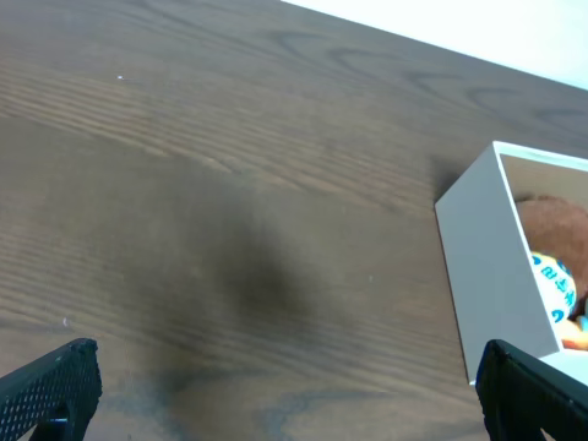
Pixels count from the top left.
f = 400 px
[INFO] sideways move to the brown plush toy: Right: 23.3 centimeters
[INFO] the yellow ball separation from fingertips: 29.2 centimeters
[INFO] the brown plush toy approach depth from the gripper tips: 22.4 centimeters
